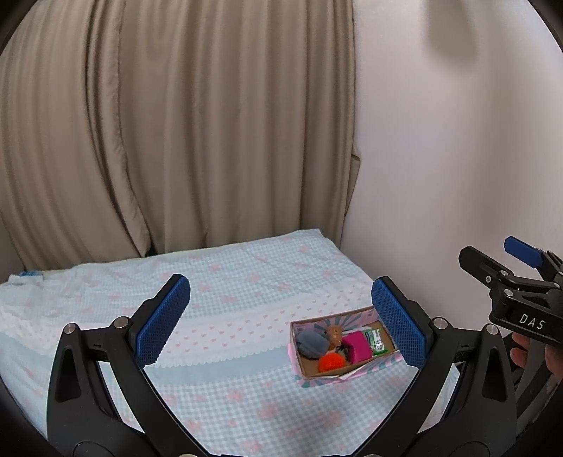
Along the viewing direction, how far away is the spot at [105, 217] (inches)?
Approximately 31 inches
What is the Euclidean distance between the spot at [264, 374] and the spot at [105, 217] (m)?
Approximately 0.95 meters
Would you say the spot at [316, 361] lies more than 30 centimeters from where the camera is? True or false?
True
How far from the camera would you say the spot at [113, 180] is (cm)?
Approximately 74 centimeters
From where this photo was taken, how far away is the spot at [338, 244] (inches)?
Approximately 51 inches
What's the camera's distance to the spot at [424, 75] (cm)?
Approximately 54 centimeters
